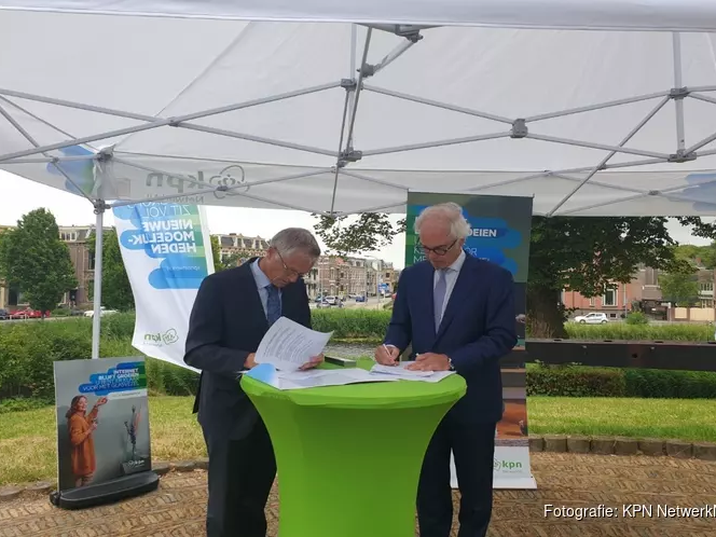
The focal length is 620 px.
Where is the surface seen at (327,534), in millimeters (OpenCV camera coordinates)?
(-87, 750, 1760)

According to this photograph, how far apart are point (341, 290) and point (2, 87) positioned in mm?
13598

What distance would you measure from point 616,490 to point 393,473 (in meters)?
3.48

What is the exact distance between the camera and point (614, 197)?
17.0 ft

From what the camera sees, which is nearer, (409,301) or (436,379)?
(436,379)

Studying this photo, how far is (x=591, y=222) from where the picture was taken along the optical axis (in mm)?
10593

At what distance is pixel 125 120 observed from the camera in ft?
12.8

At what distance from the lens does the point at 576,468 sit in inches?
203

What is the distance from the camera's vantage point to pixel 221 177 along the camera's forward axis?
4.63 m

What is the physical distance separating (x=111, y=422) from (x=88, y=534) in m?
0.79

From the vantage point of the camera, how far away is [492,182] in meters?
5.03

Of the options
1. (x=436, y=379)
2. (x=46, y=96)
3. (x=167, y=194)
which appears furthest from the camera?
(x=167, y=194)

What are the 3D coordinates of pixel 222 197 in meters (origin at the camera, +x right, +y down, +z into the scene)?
(-1.05, -0.55, 4.80)

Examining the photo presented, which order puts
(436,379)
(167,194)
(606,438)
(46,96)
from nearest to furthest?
(436,379) < (46,96) < (167,194) < (606,438)

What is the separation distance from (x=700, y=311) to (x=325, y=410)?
3596cm

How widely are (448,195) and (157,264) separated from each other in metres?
2.96

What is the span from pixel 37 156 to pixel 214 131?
1417 millimetres

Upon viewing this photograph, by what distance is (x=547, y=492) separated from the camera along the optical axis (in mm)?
4527

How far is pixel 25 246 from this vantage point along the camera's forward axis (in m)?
22.8

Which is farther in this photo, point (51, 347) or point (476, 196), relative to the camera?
point (51, 347)

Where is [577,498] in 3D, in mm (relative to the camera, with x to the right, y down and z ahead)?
(1527, 1603, 4378)

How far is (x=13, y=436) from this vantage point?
6.71 metres

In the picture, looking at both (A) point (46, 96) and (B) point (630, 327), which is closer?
(A) point (46, 96)
